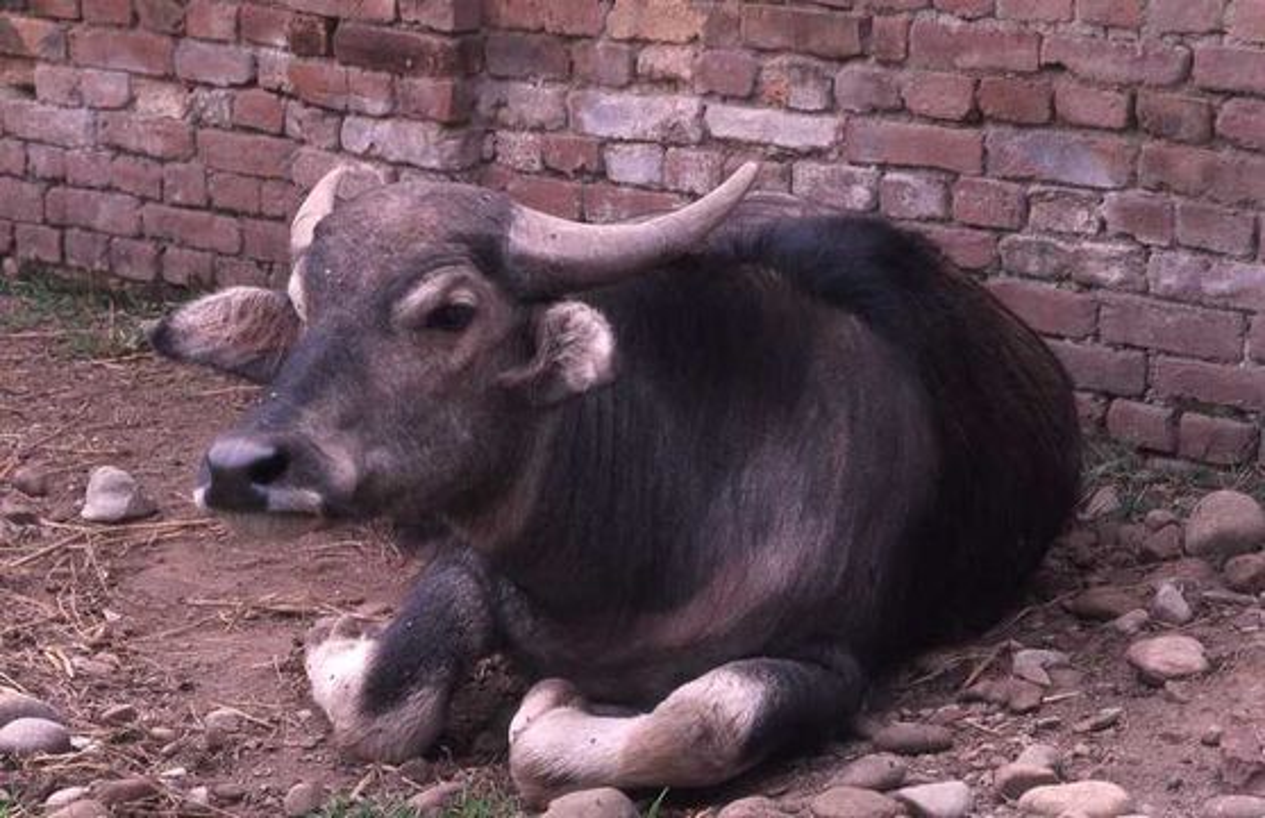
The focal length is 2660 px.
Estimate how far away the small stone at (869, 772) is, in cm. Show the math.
Endpoints: (838, 771), (906, 778)
Real span ≈ 12.2 cm
Apparent span = sqrt((906 - 838)^2 + (778 - 771)^2) = 68 px
Distance from the camera = focal length * real span / apparent span = 2660 * 12.2 / 68 = 477.2 cm
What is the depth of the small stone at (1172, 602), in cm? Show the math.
Endpoints: (1173, 581), (1173, 623)
Real span ≈ 8.9 cm
Apparent span = 623 - 581 = 42 px
Distance from the camera = focal length * real span / apparent span = 2660 * 8.9 / 42 = 563.7 cm
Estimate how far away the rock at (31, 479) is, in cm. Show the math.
Endpoints: (10, 481), (48, 481)
Real span ≈ 9.5 cm
Apparent span = 48 - 10 = 38 px
Distance from the camera = focal length * real span / apparent span = 2660 * 9.5 / 38 = 665.0 cm
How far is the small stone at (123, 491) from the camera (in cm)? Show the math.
Endpoints: (80, 509), (157, 509)
Real span ≈ 19.0 cm
Apparent span = 157 - 80 = 77 px
Distance from the camera = focal length * real span / apparent span = 2660 * 19.0 / 77 = 656.4 cm
